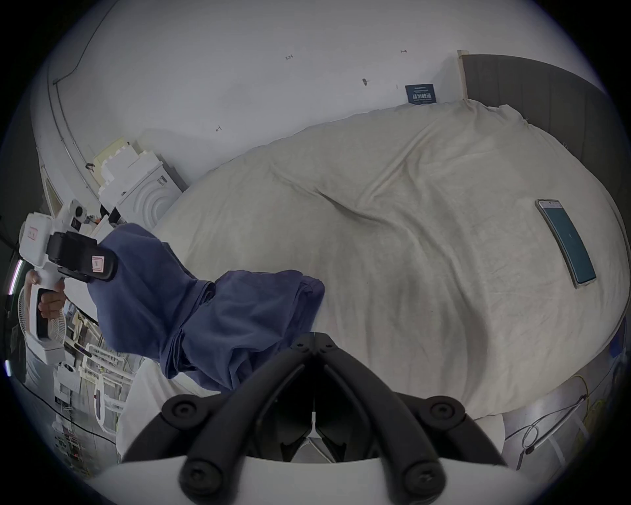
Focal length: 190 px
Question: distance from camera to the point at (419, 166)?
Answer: The camera is 11.9 in from the point at (419, 166).

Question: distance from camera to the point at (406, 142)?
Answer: The camera is 15.0 in from the point at (406, 142).

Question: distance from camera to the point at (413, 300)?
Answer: The camera is 6.9 in from the point at (413, 300).

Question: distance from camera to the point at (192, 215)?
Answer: The camera is 24.4 in from the point at (192, 215).

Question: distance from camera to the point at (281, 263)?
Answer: The camera is 11.1 in from the point at (281, 263).

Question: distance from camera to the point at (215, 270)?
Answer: The camera is 13.1 in from the point at (215, 270).

